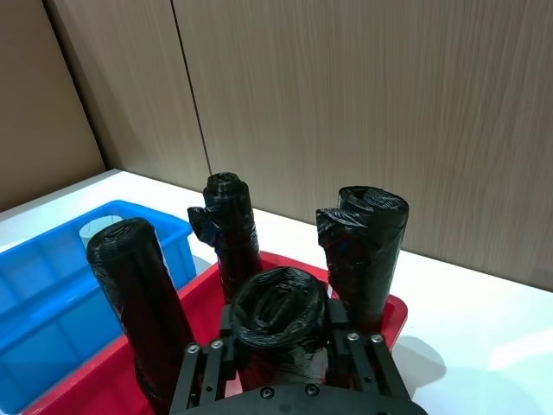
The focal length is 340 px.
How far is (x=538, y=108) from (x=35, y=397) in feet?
1.640

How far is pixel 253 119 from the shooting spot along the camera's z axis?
48.5 cm

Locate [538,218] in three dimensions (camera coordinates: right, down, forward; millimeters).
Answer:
(248, 10, 317)

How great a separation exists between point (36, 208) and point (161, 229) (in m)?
0.441

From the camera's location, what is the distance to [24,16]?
2.190ft

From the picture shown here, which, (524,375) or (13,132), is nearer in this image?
(524,375)

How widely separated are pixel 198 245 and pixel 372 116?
301 millimetres

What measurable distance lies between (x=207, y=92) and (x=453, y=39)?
34.4cm

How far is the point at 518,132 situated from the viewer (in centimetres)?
29.6

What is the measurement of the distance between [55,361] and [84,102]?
66.5 cm

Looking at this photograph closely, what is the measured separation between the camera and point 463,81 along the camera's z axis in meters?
0.305

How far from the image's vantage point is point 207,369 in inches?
4.91

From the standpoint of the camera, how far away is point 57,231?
1.427ft

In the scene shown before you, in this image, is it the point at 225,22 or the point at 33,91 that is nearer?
the point at 225,22

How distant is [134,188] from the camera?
724 millimetres

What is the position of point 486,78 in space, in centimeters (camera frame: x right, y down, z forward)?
(18.4, -11.3, 29.3)

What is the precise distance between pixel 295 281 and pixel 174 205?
0.513m

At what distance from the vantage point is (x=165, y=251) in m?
0.379

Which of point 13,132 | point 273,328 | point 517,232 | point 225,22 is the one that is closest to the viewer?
point 273,328

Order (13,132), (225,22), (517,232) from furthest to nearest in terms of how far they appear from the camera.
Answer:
1. (13,132)
2. (225,22)
3. (517,232)

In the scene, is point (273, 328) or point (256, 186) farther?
point (256, 186)

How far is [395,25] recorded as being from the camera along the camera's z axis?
0.320m

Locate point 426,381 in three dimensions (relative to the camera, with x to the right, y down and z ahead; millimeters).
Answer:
(124, 142, 275)
